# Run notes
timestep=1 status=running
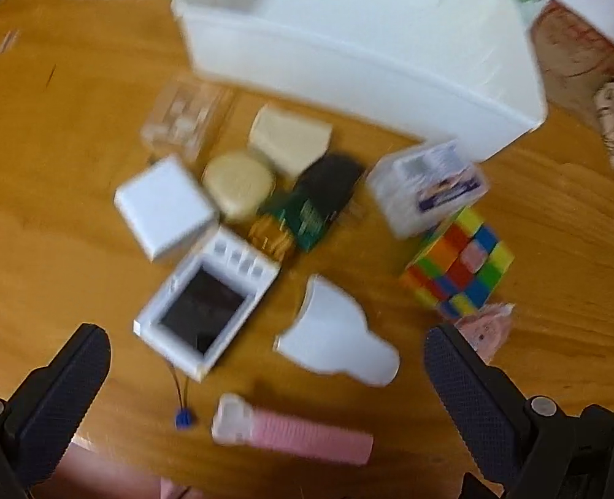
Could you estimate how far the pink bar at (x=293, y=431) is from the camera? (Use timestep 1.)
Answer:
approx. 21.4 cm
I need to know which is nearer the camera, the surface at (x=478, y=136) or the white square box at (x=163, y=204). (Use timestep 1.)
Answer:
the white square box at (x=163, y=204)
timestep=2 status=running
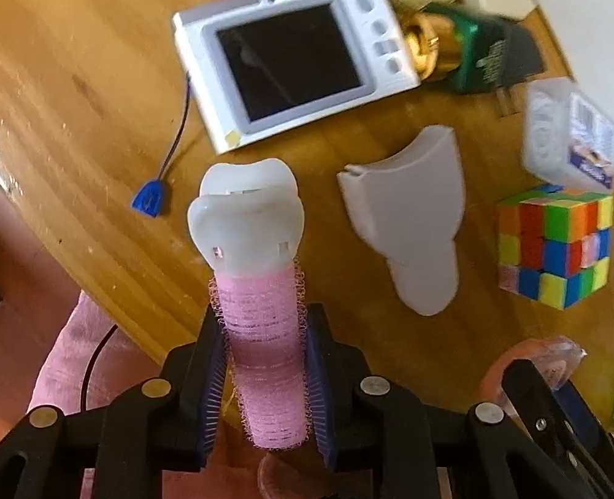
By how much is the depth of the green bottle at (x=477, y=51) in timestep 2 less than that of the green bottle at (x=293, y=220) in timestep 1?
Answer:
10.3 cm
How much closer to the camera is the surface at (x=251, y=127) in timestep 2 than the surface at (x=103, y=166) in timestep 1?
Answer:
13.8 cm
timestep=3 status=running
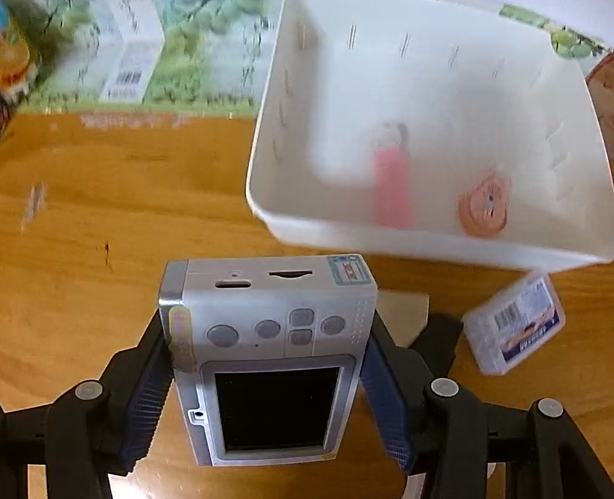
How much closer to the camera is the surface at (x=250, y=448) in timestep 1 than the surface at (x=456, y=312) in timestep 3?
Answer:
7.5 cm
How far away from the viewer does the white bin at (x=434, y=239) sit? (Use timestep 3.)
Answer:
approx. 23.1 cm
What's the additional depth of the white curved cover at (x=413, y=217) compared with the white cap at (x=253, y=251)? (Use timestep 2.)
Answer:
approx. 6.6 cm
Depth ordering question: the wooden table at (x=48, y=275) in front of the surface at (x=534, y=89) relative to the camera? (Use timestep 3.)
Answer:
yes
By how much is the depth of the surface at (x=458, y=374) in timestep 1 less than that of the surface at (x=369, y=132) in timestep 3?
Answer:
24.5 cm
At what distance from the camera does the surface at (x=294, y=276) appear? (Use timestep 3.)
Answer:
approx. 10.0 cm
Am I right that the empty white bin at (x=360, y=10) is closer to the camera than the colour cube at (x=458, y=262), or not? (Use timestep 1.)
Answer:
no
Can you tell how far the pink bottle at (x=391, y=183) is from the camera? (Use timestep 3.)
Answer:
approx. 31.9 cm
